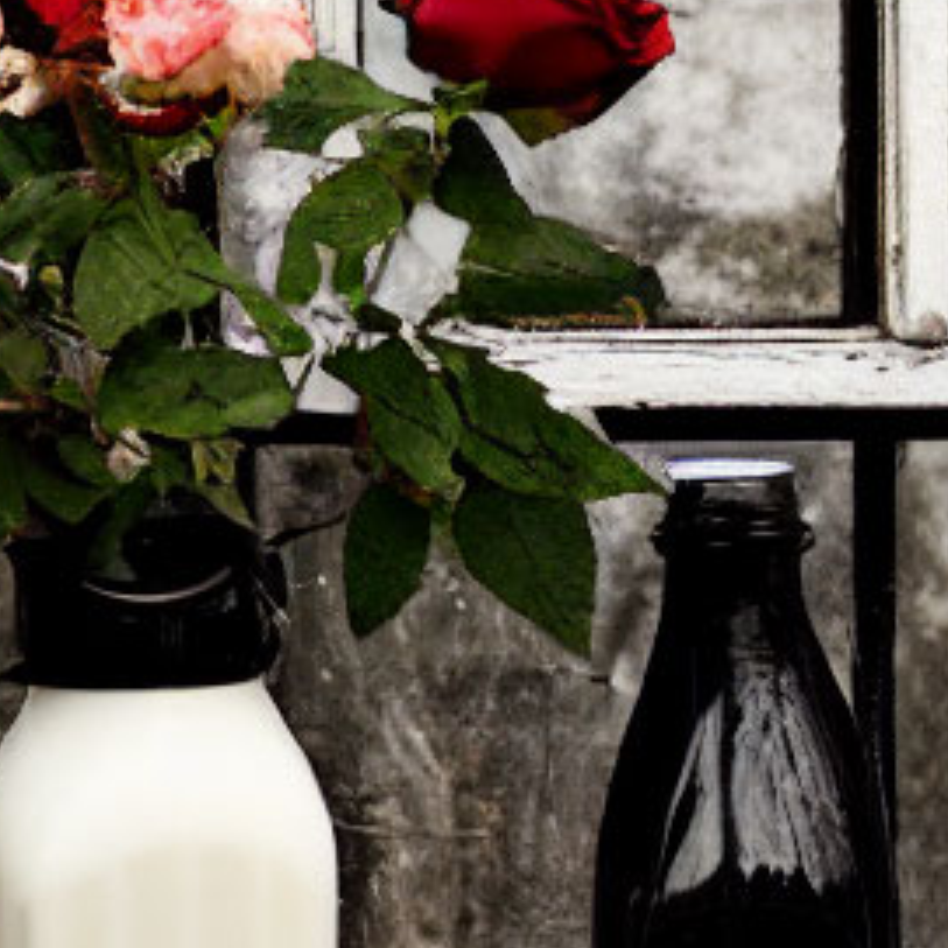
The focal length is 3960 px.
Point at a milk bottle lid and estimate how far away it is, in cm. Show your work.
Location: (148, 610)
Opposite edges: (15, 620), (281, 596)
Span in pixels = sqrt((281 - 15)^2 + (620 - 596)^2) = 267 px
Actual span: about 7.3 cm
Distance = focal length * actual span / span in pixels = 3960 * 7.3 / 267 = 108.3 cm
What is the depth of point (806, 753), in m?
1.11
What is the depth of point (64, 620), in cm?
108.2
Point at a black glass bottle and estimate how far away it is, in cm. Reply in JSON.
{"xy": [746, 911], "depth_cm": 110.1}
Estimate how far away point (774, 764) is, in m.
1.11
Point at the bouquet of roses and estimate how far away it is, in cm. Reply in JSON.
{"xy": [61, 236], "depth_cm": 104.8}
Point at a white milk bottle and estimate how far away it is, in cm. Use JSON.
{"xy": [148, 939], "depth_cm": 106.3}
